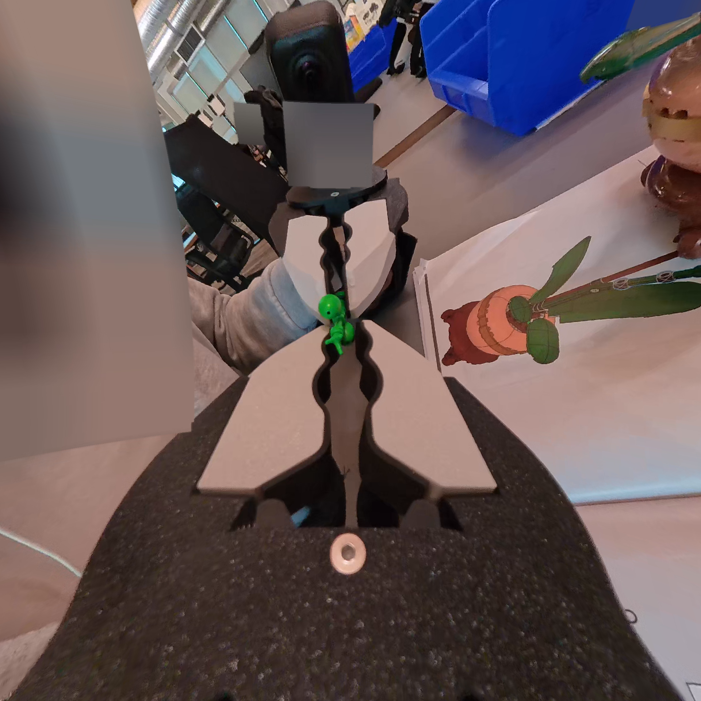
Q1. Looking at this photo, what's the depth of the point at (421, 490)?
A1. Approximately 64 mm

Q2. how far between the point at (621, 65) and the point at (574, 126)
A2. Approximately 178 mm

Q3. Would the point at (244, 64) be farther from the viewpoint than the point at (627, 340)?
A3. Yep

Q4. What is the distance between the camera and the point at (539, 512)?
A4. Approximately 59 mm

